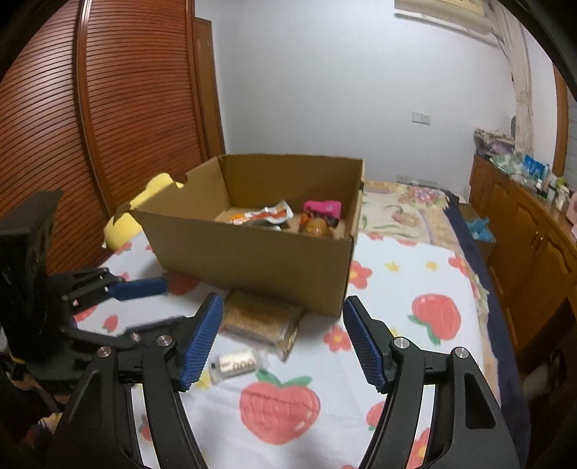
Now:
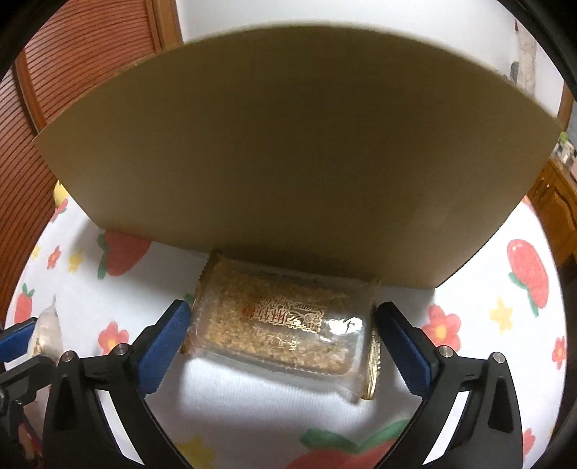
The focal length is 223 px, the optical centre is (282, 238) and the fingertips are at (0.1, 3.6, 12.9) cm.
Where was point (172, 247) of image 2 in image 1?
[211, 286]
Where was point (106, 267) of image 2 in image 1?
[170, 290]
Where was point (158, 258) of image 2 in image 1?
[203, 290]
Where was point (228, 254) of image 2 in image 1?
[239, 289]
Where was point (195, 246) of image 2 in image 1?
[223, 286]
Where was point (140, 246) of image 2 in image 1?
[193, 283]
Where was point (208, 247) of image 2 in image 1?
[230, 286]
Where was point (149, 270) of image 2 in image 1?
[198, 295]
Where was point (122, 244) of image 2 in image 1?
[181, 280]
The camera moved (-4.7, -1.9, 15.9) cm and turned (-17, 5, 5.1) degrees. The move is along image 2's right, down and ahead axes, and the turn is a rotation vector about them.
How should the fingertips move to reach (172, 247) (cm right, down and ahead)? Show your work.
In image 1: (211, 286)
Lens distortion: too large to triangulate
Depth ≈ 15.2 cm
Right of the camera ≈ -8.3 cm
Down from the camera ≈ 0.7 cm
Offset = (right, down, depth) - fingertips = (-8.3, 0.7, 15.2) - (0.1, 3.6, 12.9) = (-8.4, -2.9, 2.3) cm
Is that point where the fingertips would close? no
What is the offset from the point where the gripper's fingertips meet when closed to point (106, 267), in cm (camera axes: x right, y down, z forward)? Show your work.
In image 1: (170, 290)
Lens distortion: too large to triangulate
Depth ≈ 14.7 cm
Right of the camera ≈ -15.4 cm
Down from the camera ≈ 2.5 cm
Offset = (right, down, depth) - fingertips = (-15.4, 2.5, 14.7) - (0.1, 3.6, 12.9) = (-15.5, -1.1, 1.8) cm
Is that point where the fingertips would close? no
